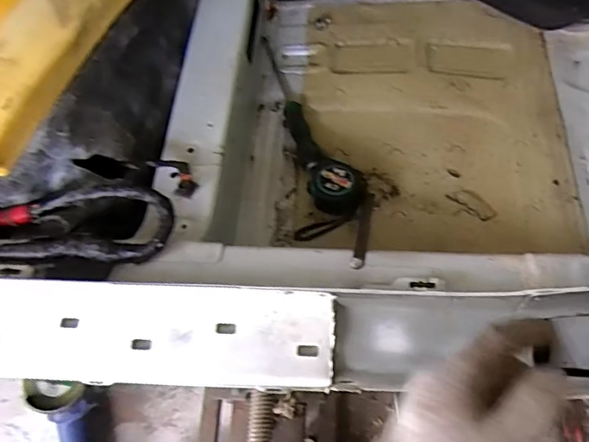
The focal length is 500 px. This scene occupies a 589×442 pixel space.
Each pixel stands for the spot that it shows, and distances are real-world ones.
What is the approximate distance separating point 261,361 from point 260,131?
1.179 ft

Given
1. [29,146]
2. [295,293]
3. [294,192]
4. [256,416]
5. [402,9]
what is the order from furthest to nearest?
[402,9], [294,192], [256,416], [29,146], [295,293]

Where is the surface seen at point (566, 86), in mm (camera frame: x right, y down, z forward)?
(388, -192, 689)

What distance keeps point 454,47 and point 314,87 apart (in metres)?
0.22

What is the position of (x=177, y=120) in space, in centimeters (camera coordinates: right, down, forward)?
(-14.6, -12.6, 63.8)

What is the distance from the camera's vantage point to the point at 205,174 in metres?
0.59

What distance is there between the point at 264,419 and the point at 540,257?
356 millimetres

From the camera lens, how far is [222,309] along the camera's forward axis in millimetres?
477

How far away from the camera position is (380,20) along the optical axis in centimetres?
78.2

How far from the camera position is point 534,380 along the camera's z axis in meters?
0.31

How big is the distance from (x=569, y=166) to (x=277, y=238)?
0.39 m

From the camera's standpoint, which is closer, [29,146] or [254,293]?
[254,293]

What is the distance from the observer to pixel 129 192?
1.710 ft

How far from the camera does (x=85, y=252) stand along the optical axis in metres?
0.50

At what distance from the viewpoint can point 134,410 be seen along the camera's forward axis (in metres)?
0.90

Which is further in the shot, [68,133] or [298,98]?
[298,98]

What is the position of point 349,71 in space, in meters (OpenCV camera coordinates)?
(0.083, -0.224, 0.746)

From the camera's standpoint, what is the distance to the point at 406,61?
0.74m

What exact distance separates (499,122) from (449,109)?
0.07 meters

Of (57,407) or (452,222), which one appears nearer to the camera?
(452,222)

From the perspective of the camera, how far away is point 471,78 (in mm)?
702

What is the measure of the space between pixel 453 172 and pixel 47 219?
48.5 centimetres

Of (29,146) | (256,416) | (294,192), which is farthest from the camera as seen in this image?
(294,192)
